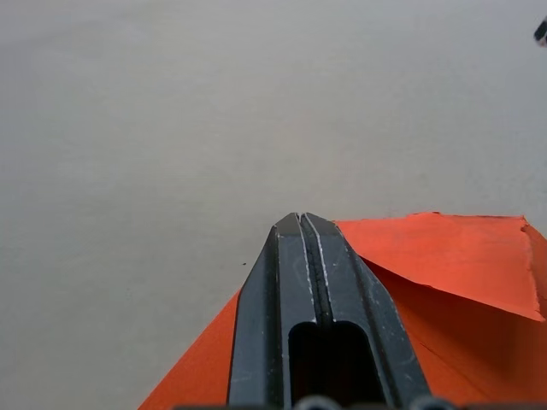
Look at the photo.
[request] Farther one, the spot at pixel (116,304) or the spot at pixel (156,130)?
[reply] That would be the spot at pixel (156,130).
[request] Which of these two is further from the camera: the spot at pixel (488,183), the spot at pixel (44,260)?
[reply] That's the spot at pixel (488,183).
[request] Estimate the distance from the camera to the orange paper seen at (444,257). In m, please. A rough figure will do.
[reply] The camera is 0.10 m from the orange paper seen at (444,257).
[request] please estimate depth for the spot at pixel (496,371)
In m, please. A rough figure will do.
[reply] It's 0.08 m away.
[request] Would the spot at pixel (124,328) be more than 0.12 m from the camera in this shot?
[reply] No.
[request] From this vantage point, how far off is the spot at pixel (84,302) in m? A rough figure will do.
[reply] It's 0.09 m away.
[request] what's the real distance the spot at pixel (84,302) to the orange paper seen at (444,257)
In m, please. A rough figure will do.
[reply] 0.10 m
